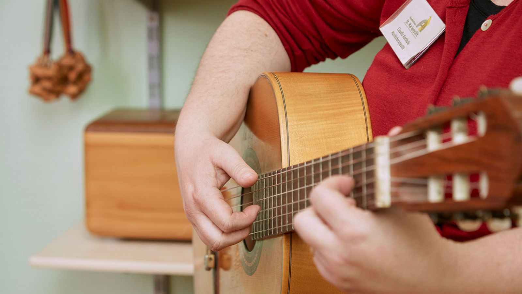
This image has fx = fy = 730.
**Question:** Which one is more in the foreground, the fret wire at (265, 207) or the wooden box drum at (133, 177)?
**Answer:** the fret wire

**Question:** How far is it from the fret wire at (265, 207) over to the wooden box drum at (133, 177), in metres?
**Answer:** Best guess: 0.483m.

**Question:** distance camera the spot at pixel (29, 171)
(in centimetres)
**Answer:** Estimated at 154.3cm.

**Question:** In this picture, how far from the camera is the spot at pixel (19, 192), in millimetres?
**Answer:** It's 1552mm away.

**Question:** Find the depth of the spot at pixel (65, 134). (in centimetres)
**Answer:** Around 151.9cm.

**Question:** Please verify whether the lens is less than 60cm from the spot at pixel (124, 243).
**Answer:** nope

